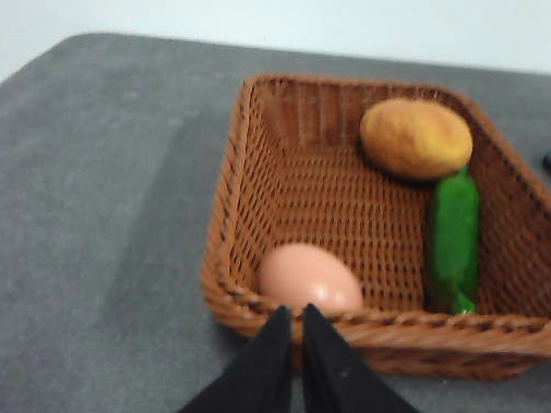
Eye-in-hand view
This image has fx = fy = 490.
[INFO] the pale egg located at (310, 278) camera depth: 236 mm.
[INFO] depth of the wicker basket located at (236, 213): 258 mm.
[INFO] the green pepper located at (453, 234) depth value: 293 mm.
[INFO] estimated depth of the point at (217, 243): 234 mm.
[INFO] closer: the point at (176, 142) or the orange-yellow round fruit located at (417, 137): The orange-yellow round fruit located at (417, 137).
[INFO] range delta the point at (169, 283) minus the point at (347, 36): -396 mm.
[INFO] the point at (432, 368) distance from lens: 236 mm.
